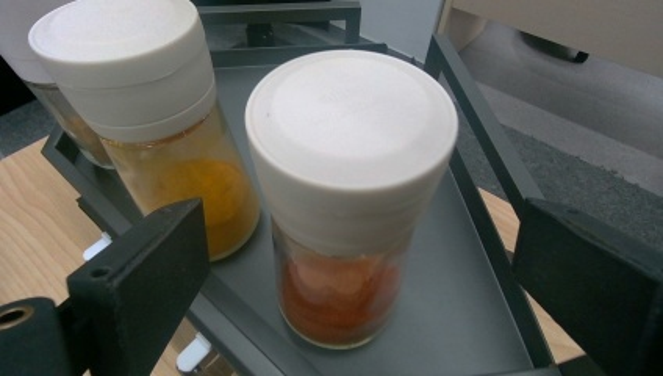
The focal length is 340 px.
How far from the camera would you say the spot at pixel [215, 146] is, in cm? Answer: 15.5 cm.
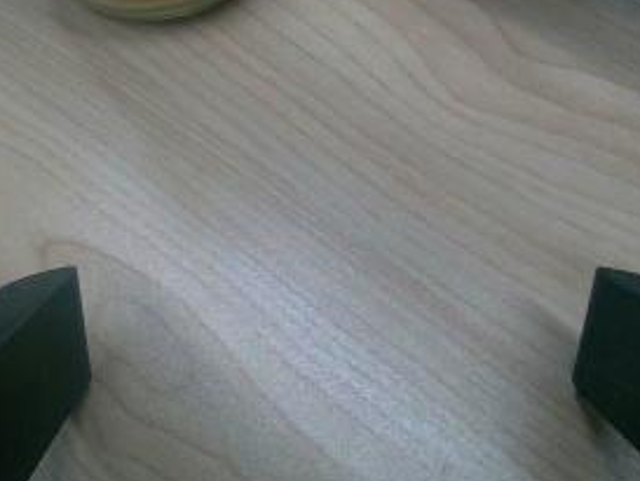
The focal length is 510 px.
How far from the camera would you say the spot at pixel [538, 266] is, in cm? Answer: 11.6 cm.
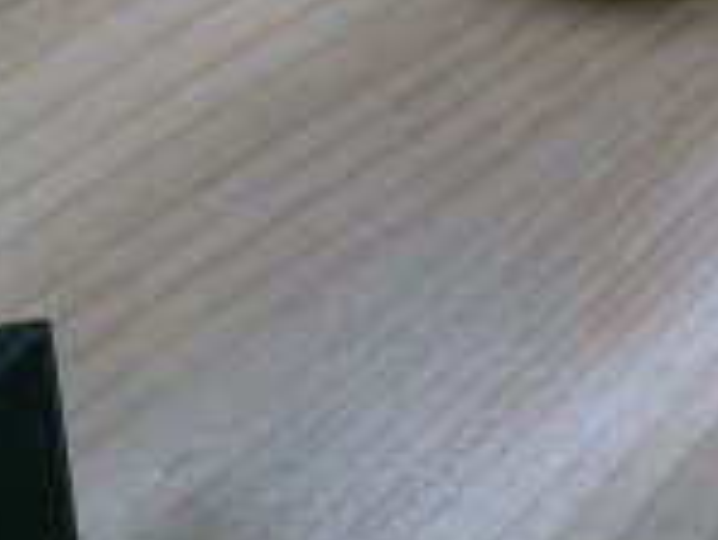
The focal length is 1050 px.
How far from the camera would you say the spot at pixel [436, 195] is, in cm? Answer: 14.3 cm.
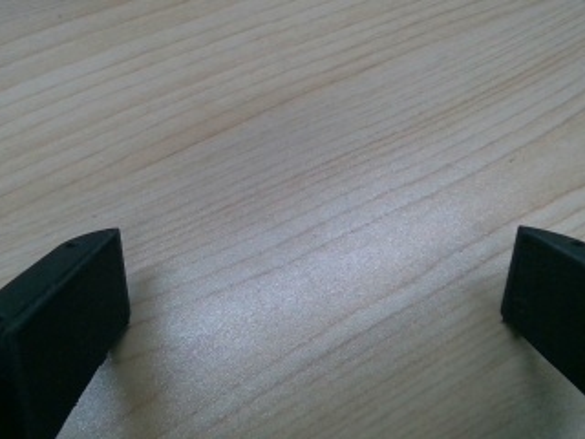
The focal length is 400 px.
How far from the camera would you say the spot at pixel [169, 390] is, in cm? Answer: 10.7 cm.
